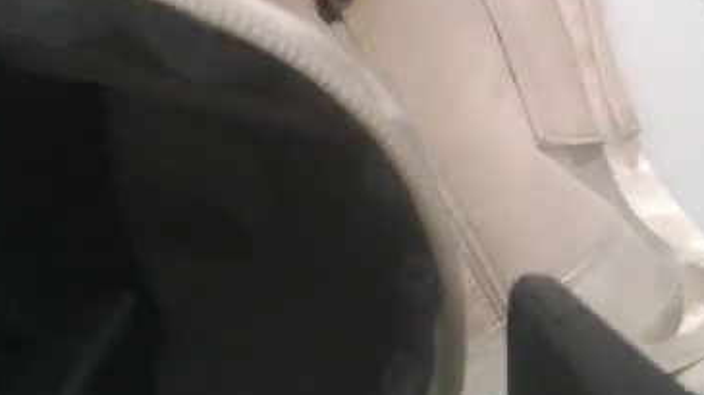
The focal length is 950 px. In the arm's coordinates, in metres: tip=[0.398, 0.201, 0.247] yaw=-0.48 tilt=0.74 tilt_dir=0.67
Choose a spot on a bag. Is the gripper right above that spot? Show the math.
Bag: pixel (118, 245)
Going straight down, the gripper lands at: (71, 391)
Error right in the picture ≈ 0.009 m
Error up in the picture ≈ 0.045 m
Picture right, in the arm's axes = (cos(yaw), sin(yaw)) = (cos(-0.48), sin(-0.48)) = (0.887, -0.462)
Picture up, in the arm's axes = (-sin(yaw), cos(yaw)) = (0.462, 0.887)
Move = error right × picture right + error up × picture up = 0.009 × (0.887, -0.462) + 0.045 × (0.462, 0.887) = (0.029, 0.036) m
Goal = tip + move = (0.398, 0.201) + (0.029, 0.036) = (0.427, 0.237) m
Length of the move = √(0.029² + 0.036²) = 0.046 m
Lined up (within 0.02 m)? 0.046 ≥ 0.02, so no
